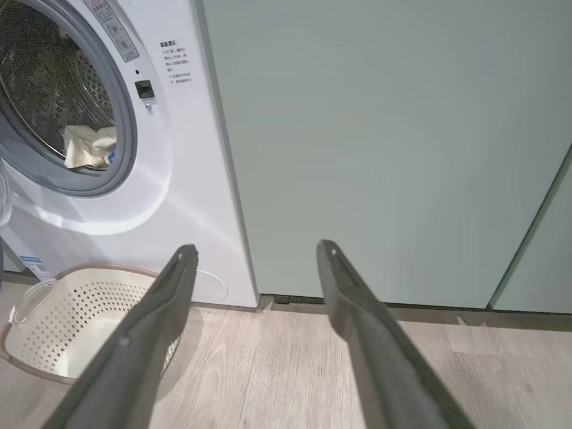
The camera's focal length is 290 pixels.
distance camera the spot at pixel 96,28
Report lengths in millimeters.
about 330 millimetres
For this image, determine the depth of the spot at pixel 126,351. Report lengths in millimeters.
about 60 millimetres
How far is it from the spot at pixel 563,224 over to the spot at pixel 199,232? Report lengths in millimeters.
about 548 millimetres
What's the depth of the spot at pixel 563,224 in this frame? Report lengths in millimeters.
about 424 millimetres
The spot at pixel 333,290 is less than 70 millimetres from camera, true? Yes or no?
no
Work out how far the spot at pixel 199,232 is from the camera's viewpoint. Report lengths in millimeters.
about 502 millimetres
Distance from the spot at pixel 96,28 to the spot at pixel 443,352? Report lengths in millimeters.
about 773 millimetres
